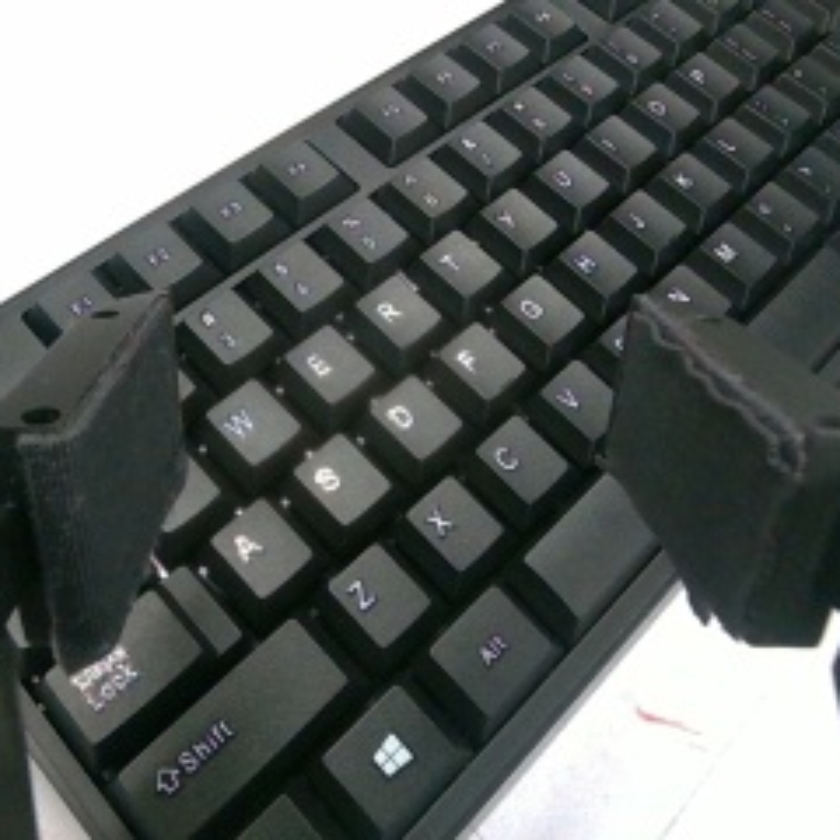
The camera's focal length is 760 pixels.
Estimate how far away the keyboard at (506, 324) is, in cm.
16.8
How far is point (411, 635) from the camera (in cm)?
12.7
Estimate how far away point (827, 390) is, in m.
0.081
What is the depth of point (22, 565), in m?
0.077
